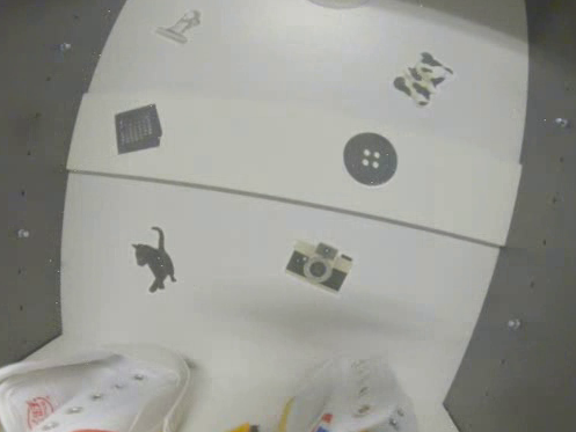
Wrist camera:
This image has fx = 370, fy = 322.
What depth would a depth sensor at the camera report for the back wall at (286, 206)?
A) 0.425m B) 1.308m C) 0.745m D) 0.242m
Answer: D
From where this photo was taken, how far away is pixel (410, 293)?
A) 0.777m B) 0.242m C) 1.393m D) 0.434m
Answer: B
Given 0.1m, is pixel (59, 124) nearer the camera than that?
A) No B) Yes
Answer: A
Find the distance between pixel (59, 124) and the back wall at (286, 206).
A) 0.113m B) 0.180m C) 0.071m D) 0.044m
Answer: B
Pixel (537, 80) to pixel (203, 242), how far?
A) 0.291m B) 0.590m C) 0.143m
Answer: A
